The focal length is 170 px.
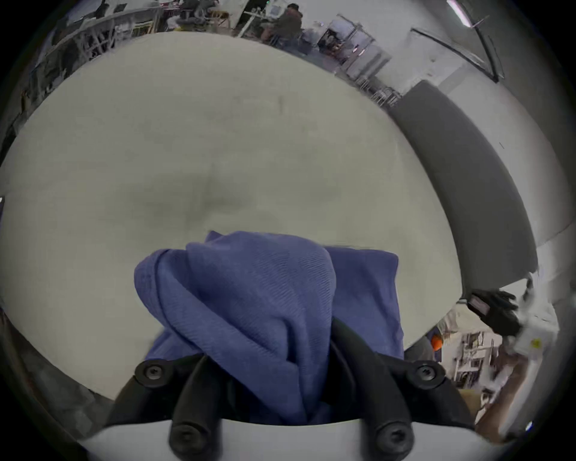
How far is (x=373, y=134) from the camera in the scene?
0.548 meters

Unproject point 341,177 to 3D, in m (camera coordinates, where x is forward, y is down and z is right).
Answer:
(0.309, -0.103, 0.103)

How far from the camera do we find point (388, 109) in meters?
1.027

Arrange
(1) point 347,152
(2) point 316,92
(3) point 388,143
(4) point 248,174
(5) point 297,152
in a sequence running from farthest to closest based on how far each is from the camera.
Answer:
(3) point 388,143
(2) point 316,92
(1) point 347,152
(5) point 297,152
(4) point 248,174

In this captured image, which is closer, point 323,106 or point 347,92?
point 323,106

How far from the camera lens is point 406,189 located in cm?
47.5

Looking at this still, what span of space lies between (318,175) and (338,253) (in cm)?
13.5

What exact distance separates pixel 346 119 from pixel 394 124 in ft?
3.014

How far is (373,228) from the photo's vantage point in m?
0.299

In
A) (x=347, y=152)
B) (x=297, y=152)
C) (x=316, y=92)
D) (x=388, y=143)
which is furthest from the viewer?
(x=388, y=143)

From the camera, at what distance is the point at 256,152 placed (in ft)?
0.793

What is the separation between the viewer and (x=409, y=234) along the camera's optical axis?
37.1 centimetres

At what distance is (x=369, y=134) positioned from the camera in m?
0.512

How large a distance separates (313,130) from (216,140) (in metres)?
0.215

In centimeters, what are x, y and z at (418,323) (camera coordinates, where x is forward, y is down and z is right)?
(28.7, 21.7, 30.7)

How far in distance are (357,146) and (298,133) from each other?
203 millimetres

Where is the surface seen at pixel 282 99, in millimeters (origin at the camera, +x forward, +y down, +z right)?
(341, -325, -15)

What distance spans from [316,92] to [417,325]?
0.760m

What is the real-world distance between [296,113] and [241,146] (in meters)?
0.202

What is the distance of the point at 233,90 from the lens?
0.285 m

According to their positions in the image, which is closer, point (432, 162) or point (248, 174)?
point (248, 174)

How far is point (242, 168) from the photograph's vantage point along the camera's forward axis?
0.727ft

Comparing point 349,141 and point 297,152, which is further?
point 349,141
